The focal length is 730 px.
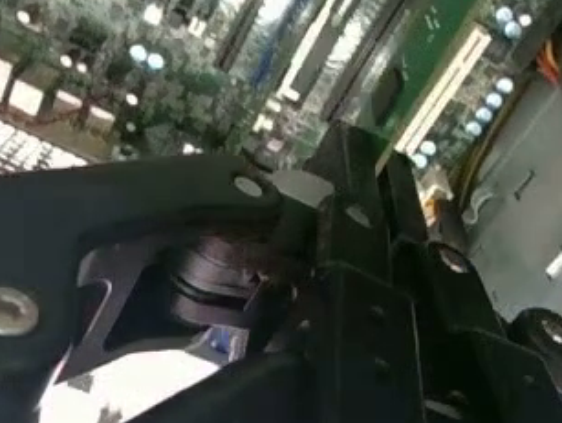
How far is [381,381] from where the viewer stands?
82 mm

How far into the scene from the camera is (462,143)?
1.255 feet

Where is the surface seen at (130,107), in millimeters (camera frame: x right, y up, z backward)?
(-79, 55, -387)

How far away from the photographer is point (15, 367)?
70 millimetres

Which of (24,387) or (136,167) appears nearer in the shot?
(24,387)

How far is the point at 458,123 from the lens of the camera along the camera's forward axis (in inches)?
14.80

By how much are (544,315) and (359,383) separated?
0.191 feet

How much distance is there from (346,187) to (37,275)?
0.233 ft

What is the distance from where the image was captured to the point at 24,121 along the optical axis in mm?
362

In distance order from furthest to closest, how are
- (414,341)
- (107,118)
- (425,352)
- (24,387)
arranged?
(107,118) → (425,352) → (414,341) → (24,387)

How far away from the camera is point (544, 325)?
0.122 m

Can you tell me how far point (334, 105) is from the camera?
37.7 centimetres

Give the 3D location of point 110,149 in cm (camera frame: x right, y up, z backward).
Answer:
(-8.7, 3.2, -37.8)

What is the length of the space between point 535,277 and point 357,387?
227mm

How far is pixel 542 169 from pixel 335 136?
0.189 metres

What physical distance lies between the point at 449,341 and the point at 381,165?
5.5cm

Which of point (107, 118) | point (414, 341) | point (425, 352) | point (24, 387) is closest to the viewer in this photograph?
point (24, 387)

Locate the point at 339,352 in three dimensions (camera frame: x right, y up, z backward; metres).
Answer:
(0.007, -0.016, -0.084)

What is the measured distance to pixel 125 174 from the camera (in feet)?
0.340

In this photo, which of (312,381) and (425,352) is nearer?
(312,381)

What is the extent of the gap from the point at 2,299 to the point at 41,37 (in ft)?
1.067

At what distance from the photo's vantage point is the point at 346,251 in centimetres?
11.3

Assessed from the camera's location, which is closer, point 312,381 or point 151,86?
point 312,381
